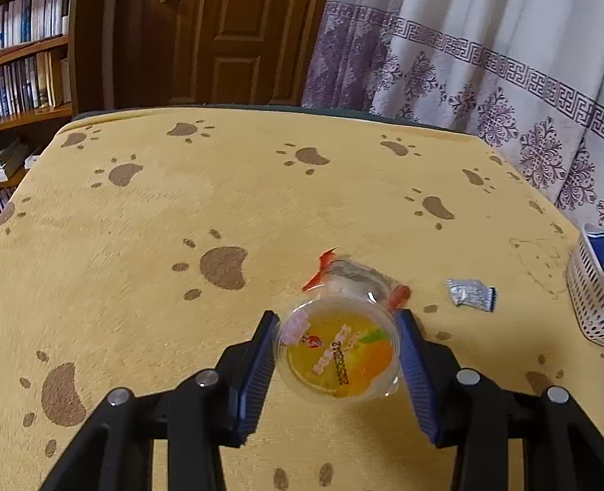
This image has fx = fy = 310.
<question>Which is more close to camera, the spot at 254,80 or the spot at 83,140?</question>
<answer>the spot at 83,140</answer>
<question>Which is more close to camera, the spot at 352,32 or the spot at 571,180?</question>
<answer>the spot at 571,180</answer>
<question>Which is more close to camera, the spot at 279,418 or the spot at 552,102?</question>
<answer>the spot at 279,418</answer>
<question>distance from camera to the spot at 582,73? (in inches)</question>
<answer>roughly 10.9 inches</answer>
